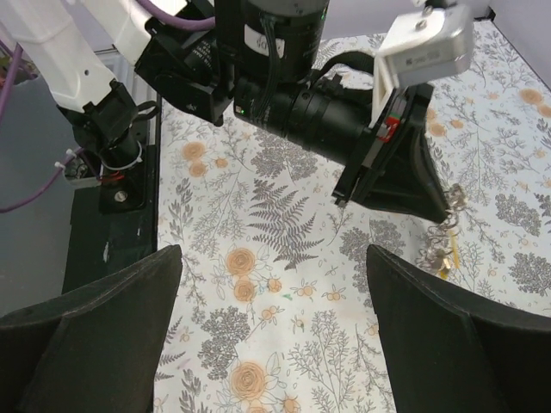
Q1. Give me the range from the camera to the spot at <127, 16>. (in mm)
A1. I'd say 247 mm.

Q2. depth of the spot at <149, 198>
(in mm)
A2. It's about 519 mm away.

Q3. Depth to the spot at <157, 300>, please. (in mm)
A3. It's 119 mm away.

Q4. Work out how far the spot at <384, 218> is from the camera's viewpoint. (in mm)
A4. That's 485 mm.

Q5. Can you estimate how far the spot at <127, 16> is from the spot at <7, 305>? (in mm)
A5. About 411 mm apart.

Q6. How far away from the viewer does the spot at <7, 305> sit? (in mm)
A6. Somewhere near 440 mm.

